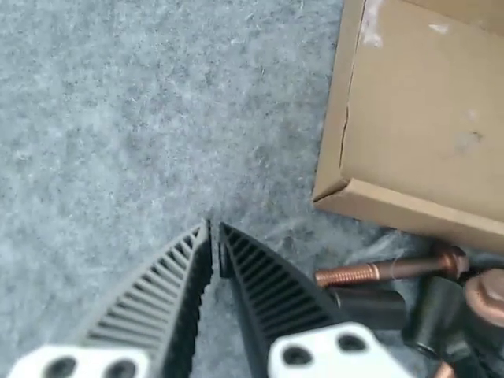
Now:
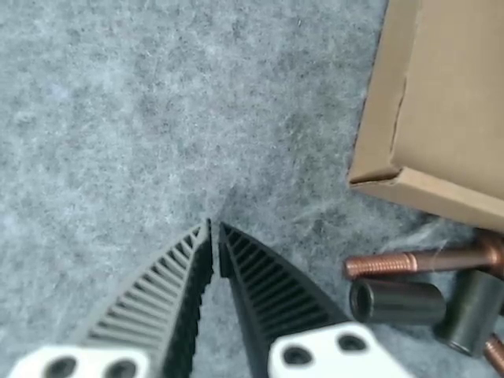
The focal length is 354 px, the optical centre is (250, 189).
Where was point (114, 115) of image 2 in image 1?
[102, 151]
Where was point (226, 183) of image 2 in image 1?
[203, 207]
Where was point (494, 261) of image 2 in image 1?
[448, 266]
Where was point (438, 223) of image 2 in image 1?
[394, 234]
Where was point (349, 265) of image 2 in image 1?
[318, 277]
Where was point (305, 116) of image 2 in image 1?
[271, 147]
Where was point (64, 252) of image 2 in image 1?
[54, 275]
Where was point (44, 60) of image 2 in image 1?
[41, 107]
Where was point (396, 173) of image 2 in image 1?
[346, 184]
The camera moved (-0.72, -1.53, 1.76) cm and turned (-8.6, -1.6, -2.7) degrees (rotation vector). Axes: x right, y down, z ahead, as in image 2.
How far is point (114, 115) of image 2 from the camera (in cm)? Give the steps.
Match in image 1: (102, 151)
Lens distortion: small
Corrected for the turn = (102, 151) rotated by (8.6, 1.6, 2.7) degrees = (113, 90)
Disparity in y = 90 - 115 = -25 px
Pixels from centre = 90 - 189 = -99 px
Depth = (focal length * move down - pixels from centre * move ahead) / disparity = (354 * (-1.53) - (-99) * 1.76) / (-25) = (-541.62 - (-174.24)) / (-25) = -367.38 / (-25) = 14.7 cm
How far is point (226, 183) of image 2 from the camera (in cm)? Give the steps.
Match in image 1: (203, 207)
Lens distortion: small
Corrected for the turn = (203, 207) rotated by (8.6, 1.6, 2.7) degrees = (213, 152)
Disparity in y = 152 - 183 = -31 px
Pixels from centre = 152 - 189 = -37 px
Depth = (focal length * move down - pixels from centre * move ahead) / disparity = (354 * (-1.53) - (-37) * 1.76) / (-31) = (-541.62 - (-65.12)) / (-31) = -476.5 / (-31) = 15.4 cm
